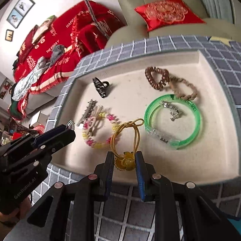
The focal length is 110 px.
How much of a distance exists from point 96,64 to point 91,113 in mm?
204

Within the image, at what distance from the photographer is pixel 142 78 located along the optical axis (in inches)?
8.07

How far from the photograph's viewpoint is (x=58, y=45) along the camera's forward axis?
110.2 centimetres

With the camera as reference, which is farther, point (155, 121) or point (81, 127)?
point (81, 127)

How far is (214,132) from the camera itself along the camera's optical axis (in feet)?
0.367

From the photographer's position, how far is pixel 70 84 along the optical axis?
1.093 ft

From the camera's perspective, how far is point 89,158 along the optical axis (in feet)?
0.577

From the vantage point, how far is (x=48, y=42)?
111.0 cm

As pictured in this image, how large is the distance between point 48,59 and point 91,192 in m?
1.907

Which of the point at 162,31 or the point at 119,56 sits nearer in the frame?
the point at 119,56

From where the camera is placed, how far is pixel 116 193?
0.134 meters

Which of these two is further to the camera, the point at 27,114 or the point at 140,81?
the point at 27,114

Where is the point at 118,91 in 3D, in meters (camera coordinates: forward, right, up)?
(0.216, -0.005, 0.057)

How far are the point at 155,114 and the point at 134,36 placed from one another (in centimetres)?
56.0

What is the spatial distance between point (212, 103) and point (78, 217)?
196 millimetres

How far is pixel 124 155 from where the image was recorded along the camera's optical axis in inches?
5.20

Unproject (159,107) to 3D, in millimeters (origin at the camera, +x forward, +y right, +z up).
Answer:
(162, 58, 20)
